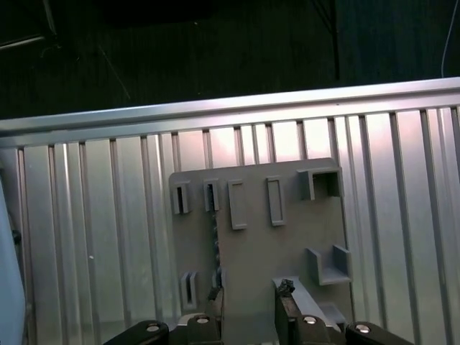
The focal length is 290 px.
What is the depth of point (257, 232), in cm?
34.8
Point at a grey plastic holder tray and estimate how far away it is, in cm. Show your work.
Position in the image: (280, 215)
Endpoints: (176, 261), (345, 245)
Size in the image = √((345 - 176)² + (261 - 245)²) = 170 px
Real size ≈ 20.8 cm
Depth = focal length × real size / size in the image = 290 × 20.8 / 170 = 35.5 cm
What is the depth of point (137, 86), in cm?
113.9
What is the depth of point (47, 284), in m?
0.352
